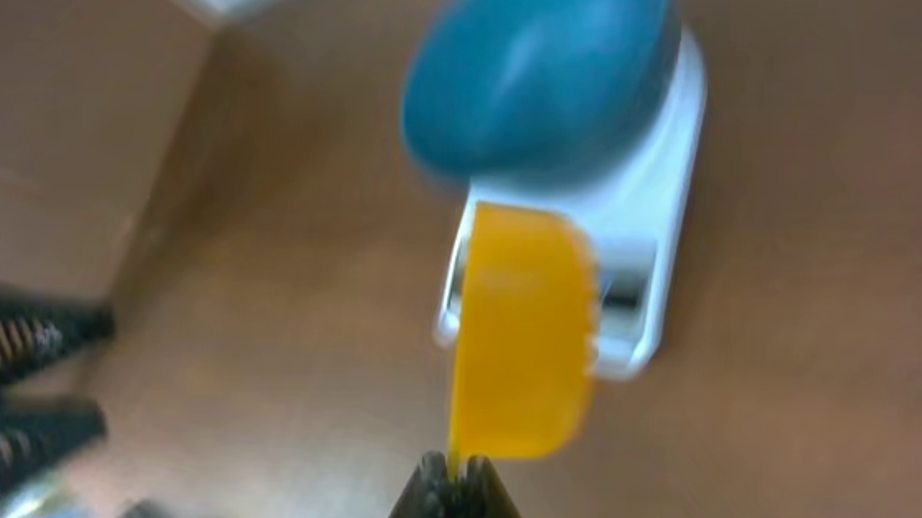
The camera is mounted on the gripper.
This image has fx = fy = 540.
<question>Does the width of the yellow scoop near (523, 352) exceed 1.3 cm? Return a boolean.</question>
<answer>true</answer>
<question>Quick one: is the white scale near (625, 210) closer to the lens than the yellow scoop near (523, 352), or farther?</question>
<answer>farther</answer>
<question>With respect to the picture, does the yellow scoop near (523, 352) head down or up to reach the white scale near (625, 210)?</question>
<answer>up</answer>
